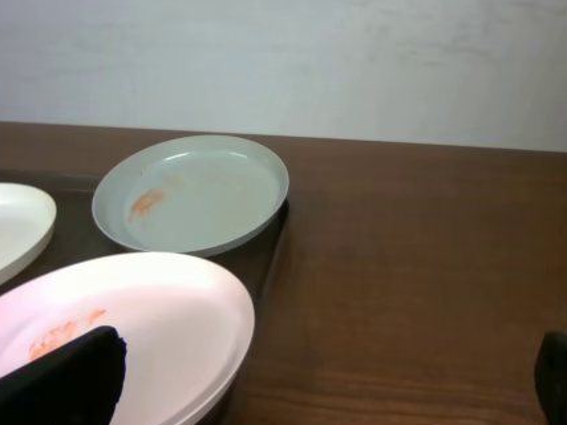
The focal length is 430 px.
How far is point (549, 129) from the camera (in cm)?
59.0
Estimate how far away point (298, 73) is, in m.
0.586
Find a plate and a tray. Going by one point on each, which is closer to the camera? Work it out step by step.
Plate: at (189, 198), depth ≈ 45.4 cm
Tray: at (80, 245), depth ≈ 39.5 cm
Compare the depths: 39.5 < 45.4
Closer to the camera: tray
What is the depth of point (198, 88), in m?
0.609
